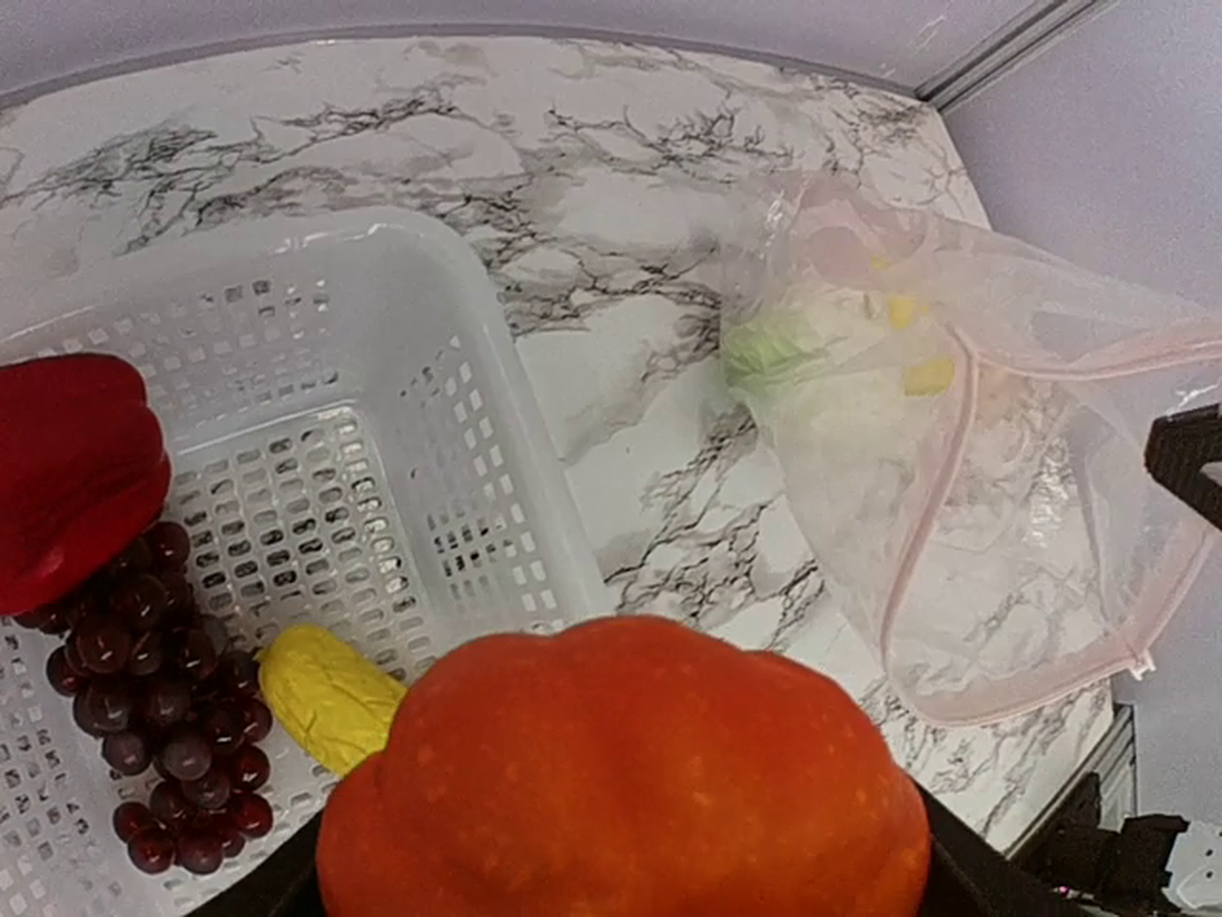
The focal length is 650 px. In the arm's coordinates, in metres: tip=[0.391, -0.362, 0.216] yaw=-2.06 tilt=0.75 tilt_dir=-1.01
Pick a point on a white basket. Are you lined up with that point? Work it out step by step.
White basket: at (371, 491)
Where the gripper would land if lowered vertically: (629, 806)
Offset right in the picture ≈ -0.035 m
Offset up in the picture ≈ 0.081 m
Picture right, in the arm's axes = (cos(yaw), sin(yaw)) = (cos(-2.06), sin(-2.06)) = (-0.470, -0.883)
Picture up, in the arm's axes = (-sin(yaw), cos(yaw)) = (0.883, -0.470)
Move = offset right × picture right + offset up × picture up = -0.035 × (-0.470, -0.883) + 0.081 × (0.883, -0.470) = (0.088, -0.007) m
New position = tip + move = (0.391, -0.362) + (0.088, -0.007) = (0.479, -0.369) m
Length of the move = √(0.088² + (-0.007)²) = 0.088 m
Lined up (within 0.02 m)? 0.088 ≥ 0.02, so no
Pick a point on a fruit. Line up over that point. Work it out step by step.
Fruit: at (149, 849)
Where the gripper would land if lowered vertically: (629, 806)
Offset right in the picture ≈ -0.131 m
Offset up in the picture ≈ -0.074 m
Picture right, in the arm's axes = (cos(yaw), sin(yaw)) = (cos(-2.06), sin(-2.06)) = (-0.470, -0.883)
Picture up, in the arm's axes = (-sin(yaw), cos(yaw)) = (0.883, -0.470)
Move = offset right × picture right + offset up × picture up = -0.131 × (-0.470, -0.883) + (-0.074) × (0.883, -0.470) = (-0.004, 0.150) m
New position = tip + move = (0.391, -0.362) + (-0.004, 0.150) = (0.387, -0.212) m
Length of the move = √((-0.004)² + 0.150²) = 0.150 m
Lined up to begin with (within 0.02 m)? 0.150 ≥ 0.02, so no
